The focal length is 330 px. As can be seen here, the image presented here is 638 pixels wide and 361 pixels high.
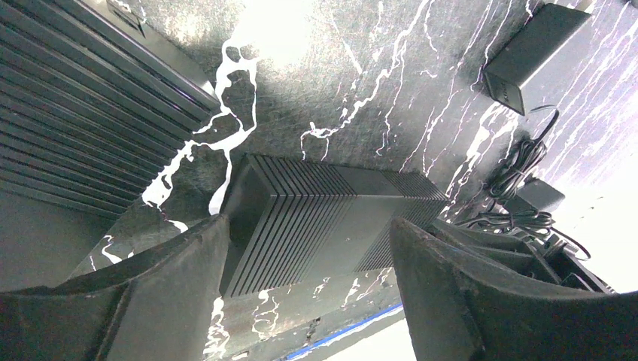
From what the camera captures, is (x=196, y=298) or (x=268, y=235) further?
(x=268, y=235)

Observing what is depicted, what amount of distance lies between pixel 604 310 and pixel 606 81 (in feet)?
1.191

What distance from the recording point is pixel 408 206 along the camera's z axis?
7.69 inches

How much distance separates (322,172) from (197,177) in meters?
0.059

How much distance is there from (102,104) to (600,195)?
86.3 centimetres

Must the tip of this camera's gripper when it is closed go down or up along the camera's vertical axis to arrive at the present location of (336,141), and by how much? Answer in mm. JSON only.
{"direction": "up", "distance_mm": 39}

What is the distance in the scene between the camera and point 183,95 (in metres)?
0.086

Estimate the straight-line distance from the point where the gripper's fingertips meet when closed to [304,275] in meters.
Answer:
0.052

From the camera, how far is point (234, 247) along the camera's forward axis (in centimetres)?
15.4

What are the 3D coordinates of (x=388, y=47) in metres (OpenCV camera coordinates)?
(0.034, -0.061, 0.145)

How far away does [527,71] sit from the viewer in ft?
0.570

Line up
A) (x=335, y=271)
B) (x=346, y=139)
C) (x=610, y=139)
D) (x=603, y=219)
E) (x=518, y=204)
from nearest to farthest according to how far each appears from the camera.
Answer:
(x=346, y=139) < (x=335, y=271) < (x=518, y=204) < (x=610, y=139) < (x=603, y=219)

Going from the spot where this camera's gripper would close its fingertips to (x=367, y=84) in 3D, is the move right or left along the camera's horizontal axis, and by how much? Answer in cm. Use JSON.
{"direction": "right", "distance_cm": 2.8}

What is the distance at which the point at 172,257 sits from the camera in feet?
0.305

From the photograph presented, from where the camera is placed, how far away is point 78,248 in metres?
0.100

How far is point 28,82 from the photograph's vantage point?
0.068 m

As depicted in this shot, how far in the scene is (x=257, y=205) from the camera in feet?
0.451

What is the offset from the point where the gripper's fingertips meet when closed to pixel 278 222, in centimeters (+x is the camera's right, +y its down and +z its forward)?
(-1.3, 0.0, -0.5)

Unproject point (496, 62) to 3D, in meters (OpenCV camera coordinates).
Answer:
(0.105, -0.069, 0.184)

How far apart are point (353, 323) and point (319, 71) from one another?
32.1 centimetres

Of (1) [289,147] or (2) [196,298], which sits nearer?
(2) [196,298]

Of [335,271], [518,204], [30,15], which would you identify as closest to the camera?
[30,15]

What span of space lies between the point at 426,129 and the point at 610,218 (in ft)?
2.301

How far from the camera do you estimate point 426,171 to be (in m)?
0.232

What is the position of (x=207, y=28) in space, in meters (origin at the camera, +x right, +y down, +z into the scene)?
(-0.034, -0.050, 0.103)

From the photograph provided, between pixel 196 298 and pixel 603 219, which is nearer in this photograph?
pixel 196 298

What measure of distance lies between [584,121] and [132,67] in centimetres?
41.5
